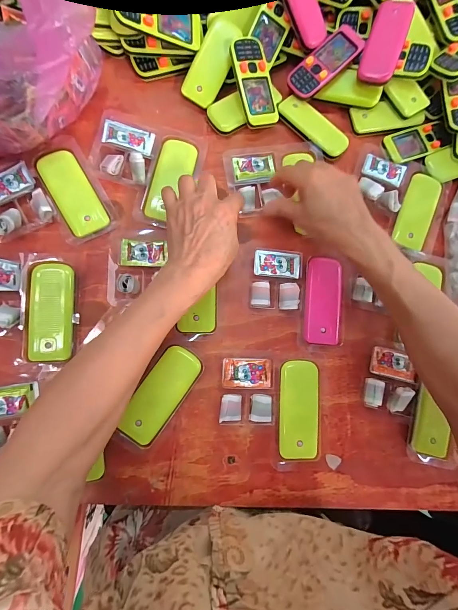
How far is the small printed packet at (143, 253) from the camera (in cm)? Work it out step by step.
Edges: (120, 252), (167, 254)
Actual size across the line of sight ≈ 5.5 cm
Size in pixels = √((167 − 120)² + (254 − 252)²) = 47 px
Focal length ≈ 300 px
Distance = focal length × actual size ÷ size in pixels = 300 × 5.5 ÷ 47 = 35.1 cm
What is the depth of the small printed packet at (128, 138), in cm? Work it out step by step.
Edges: (102, 130), (153, 146)
Actual size across the line of sight ≈ 6.4 cm
Size in pixels = √((153 − 102)² + (146 − 130)²) = 53 px
Distance = focal length × actual size ÷ size in pixels = 300 × 6.4 ÷ 53 = 36.2 cm
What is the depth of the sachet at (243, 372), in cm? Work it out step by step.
Edges: (221, 373), (271, 374)
Actual size across the line of sight ≈ 5.6 cm
Size in pixels = √((271 − 221)² + (374 − 373)²) = 50 px
Distance = focal length × actual size ÷ size in pixels = 300 × 5.6 ÷ 50 = 33.6 cm
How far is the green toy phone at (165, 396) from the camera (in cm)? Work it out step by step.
Edges: (191, 352), (129, 439)
Actual size across the line of sight ≈ 11.6 cm
Size in pixels = √((191 − 129)² + (439 − 352)²) = 107 px
Distance = focal length × actual size ÷ size in pixels = 300 × 11.6 ÷ 107 = 32.5 cm
